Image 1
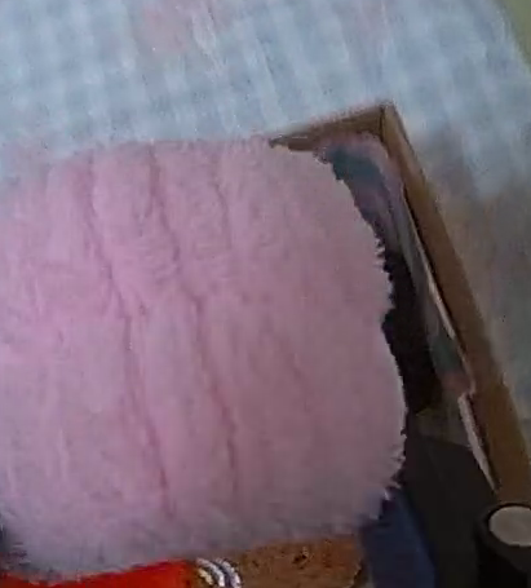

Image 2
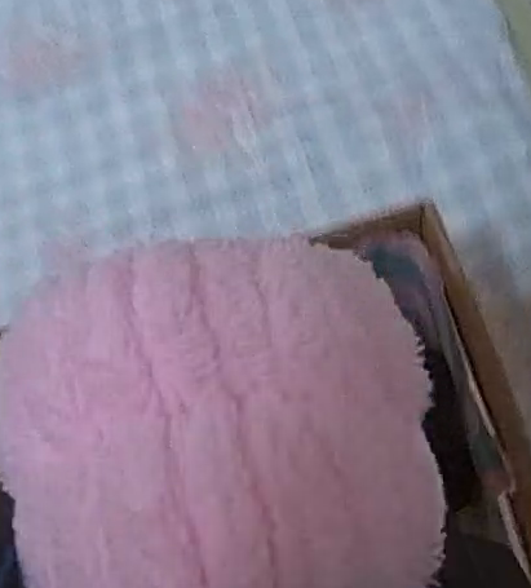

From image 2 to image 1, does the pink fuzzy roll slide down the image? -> no
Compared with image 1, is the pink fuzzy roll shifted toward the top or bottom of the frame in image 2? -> bottom
